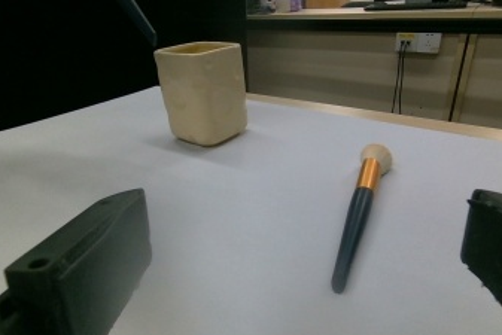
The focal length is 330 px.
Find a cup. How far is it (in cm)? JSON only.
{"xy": [198, 66], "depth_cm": 33.9}
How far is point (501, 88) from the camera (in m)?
1.254
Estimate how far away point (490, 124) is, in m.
1.330
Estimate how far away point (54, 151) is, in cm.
40.6
